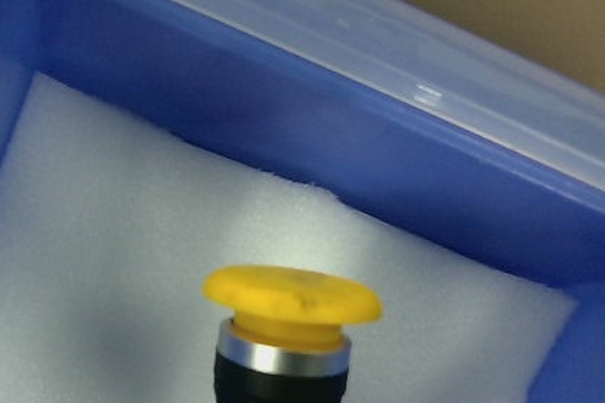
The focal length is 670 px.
(1) If the photo were cut along a vertical line running between the white foam located at (77, 337) and the yellow-capped button located at (298, 309), which piece would hold the yellow-capped button located at (298, 309), the left or right one?
Solution: right
(2) Reading the picture like a line of English text, which of the yellow-capped button located at (298, 309) or the white foam located at (77, 337) would you reach last?
Solution: the yellow-capped button
